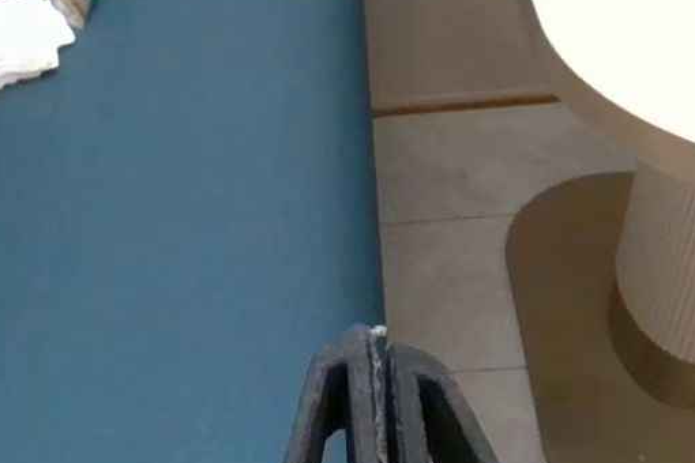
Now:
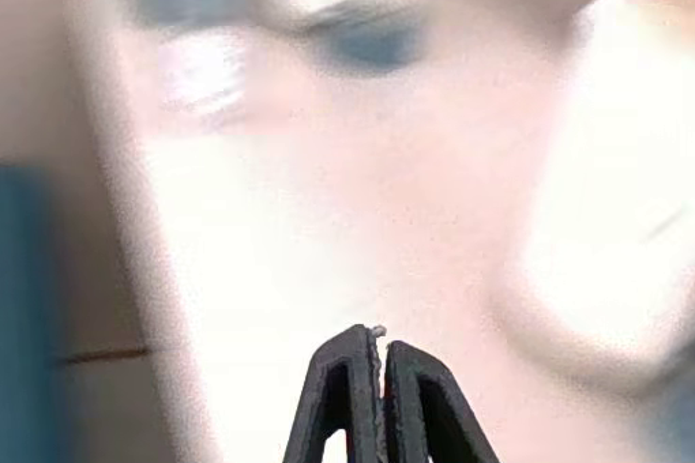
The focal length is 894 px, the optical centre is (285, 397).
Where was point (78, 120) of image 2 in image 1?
out of view
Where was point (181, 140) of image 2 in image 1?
out of view
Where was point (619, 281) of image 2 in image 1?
out of view
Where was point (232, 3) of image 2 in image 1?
out of view
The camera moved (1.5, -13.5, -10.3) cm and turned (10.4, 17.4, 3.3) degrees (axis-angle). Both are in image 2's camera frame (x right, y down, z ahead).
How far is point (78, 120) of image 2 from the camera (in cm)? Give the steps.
Same point in image 1: out of view, so can't triangulate
Depth ≈ 155.0 cm
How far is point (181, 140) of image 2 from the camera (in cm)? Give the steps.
Same point in image 1: out of view, so can't triangulate
Depth ≈ 92.5 cm
